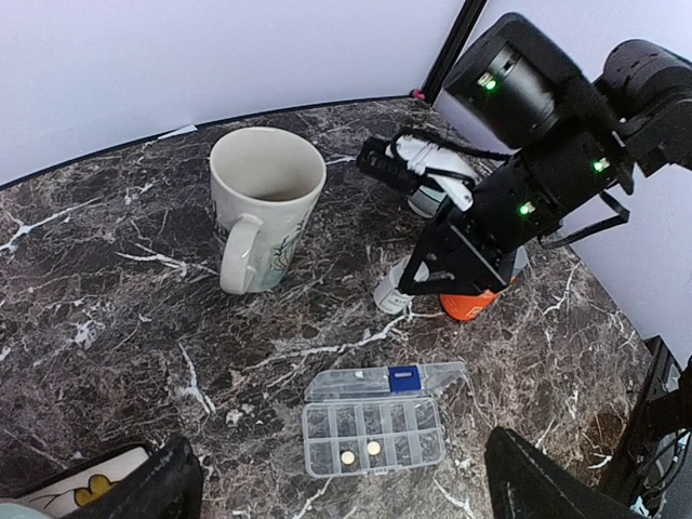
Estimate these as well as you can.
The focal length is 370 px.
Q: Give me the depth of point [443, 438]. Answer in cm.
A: 32.6 cm
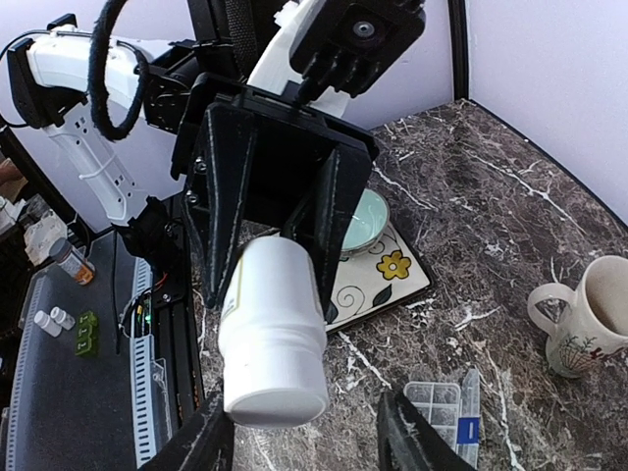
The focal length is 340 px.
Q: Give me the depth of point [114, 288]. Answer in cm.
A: 59.2 cm
